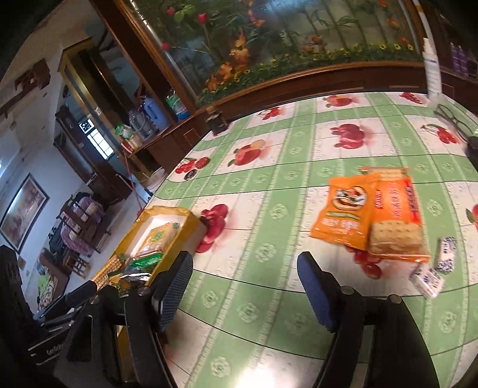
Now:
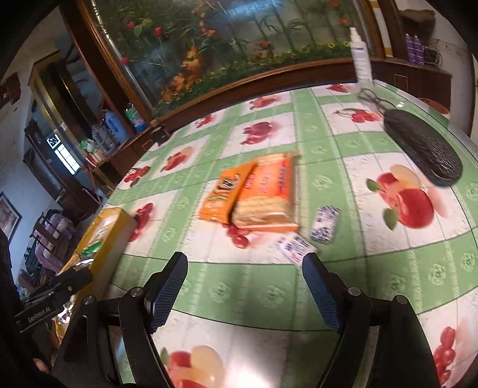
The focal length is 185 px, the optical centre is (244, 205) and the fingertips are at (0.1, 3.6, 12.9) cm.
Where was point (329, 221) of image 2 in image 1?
[452, 252]
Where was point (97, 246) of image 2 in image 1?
[155, 257]
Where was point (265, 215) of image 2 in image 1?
[406, 244]
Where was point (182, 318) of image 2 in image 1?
[298, 362]
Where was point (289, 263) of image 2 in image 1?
[418, 294]
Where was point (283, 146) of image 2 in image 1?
[386, 158]
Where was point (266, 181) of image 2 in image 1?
[396, 202]
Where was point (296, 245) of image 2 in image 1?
[431, 278]
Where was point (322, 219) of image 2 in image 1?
[447, 250]
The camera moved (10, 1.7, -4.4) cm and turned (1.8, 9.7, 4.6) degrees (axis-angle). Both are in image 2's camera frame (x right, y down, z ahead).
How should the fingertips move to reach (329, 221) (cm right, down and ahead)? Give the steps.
Same point in image 1: (452, 252)
Lens distortion: too large to triangulate
Estimated depth ≈ 15.0 cm
Right of the camera ≈ 7.5 cm
Down from the camera ≈ 1.4 cm
From the fingertips = (right, down, depth) - fingertips = (7.5, 1.4, 15.0) - (0.1, 3.6, 12.9) = (7.4, -2.2, 2.1) cm
Between the fingers? no
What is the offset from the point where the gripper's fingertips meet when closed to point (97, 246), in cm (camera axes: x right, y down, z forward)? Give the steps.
Same point in image 1: (155, 257)
Lens distortion: too large to triangulate
Estimated depth ≈ 22.8 cm
Right of the camera ≈ -24.3 cm
Down from the camera ≈ 6.8 cm
From the fingertips = (right, down, depth) - fingertips = (-24.3, 6.8, 22.8) - (0.1, 3.6, 12.9) = (-24.4, 3.2, 9.9) cm
Between the fingers? no
